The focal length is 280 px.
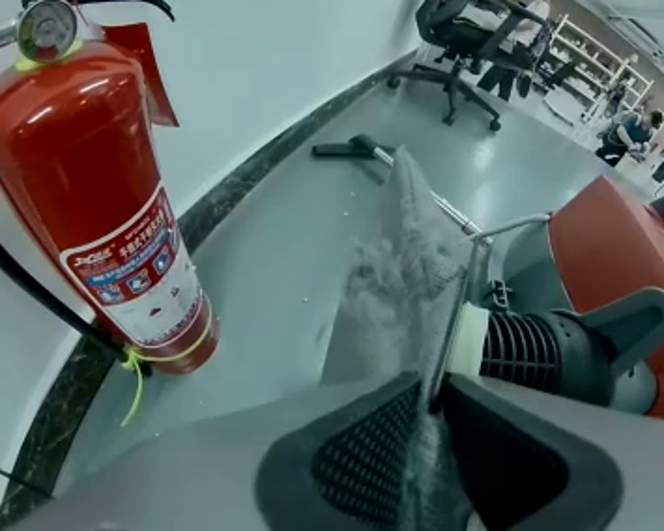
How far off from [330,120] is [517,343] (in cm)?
98.5

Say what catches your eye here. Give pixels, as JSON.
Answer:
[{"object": "vacuum cleaner", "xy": [655, 283]}]

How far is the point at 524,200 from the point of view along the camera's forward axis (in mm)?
929

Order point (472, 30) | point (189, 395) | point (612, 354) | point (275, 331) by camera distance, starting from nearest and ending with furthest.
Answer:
point (612, 354)
point (189, 395)
point (275, 331)
point (472, 30)

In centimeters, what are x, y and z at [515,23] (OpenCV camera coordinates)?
(68.0, -102.9, 75.9)

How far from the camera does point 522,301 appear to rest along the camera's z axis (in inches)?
7.11

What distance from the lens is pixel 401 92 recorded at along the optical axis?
1307mm

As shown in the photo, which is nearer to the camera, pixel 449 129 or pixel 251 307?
pixel 251 307

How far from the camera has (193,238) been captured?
0.532 metres

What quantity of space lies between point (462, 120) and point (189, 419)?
1599mm

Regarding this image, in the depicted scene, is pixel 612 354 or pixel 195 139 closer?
pixel 612 354

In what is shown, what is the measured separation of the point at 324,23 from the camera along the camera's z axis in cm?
56.6

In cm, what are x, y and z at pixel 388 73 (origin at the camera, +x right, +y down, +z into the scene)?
(24.7, -105.5, 134.5)

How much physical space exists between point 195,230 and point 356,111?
0.820 metres

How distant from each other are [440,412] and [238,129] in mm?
585

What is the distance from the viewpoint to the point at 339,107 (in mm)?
946

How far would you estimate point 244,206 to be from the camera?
0.635 metres

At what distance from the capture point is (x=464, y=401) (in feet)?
0.278
